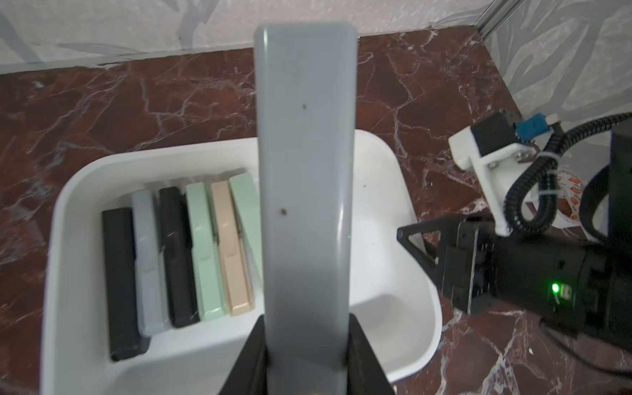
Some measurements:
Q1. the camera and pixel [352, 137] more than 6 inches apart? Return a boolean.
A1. false

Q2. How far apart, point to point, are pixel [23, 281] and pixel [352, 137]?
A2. 15.1 inches

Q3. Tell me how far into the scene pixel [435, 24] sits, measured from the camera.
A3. 19.3 inches

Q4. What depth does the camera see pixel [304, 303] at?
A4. 2.8 inches

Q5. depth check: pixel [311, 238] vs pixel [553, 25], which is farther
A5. pixel [553, 25]

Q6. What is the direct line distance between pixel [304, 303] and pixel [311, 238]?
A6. 0.7 inches

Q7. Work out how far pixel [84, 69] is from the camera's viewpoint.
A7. 12.4 inches

